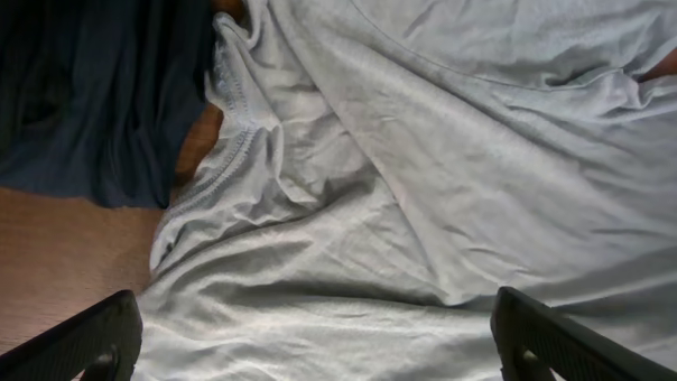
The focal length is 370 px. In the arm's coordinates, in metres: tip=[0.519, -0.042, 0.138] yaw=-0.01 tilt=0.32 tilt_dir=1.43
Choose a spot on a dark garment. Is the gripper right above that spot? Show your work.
Dark garment: pixel (62, 90)
Going straight down, the gripper lands at: (308, 202)
Error right in the picture ≈ -0.122 m
Error up in the picture ≈ 0.064 m
Picture right, in the arm's axes = (cos(yaw), sin(yaw)) = (cos(-0.01), sin(-0.01)) = (1.000, -0.010)
Picture up, in the arm's axes = (-sin(yaw), cos(yaw)) = (0.010, 1.000)
Move = error right × picture right + error up × picture up = -0.122 × (1.000, -0.010) + 0.064 × (0.010, 1.000) = (-0.121, 0.065) m
New position = tip + move = (0.519, -0.042) + (-0.121, 0.065) = (0.398, 0.023) m
Length of the move = √((-0.121)² + 0.065²) = 0.137 m
Lined up (within 0.02 m)? 0.137 ≥ 0.02, so no
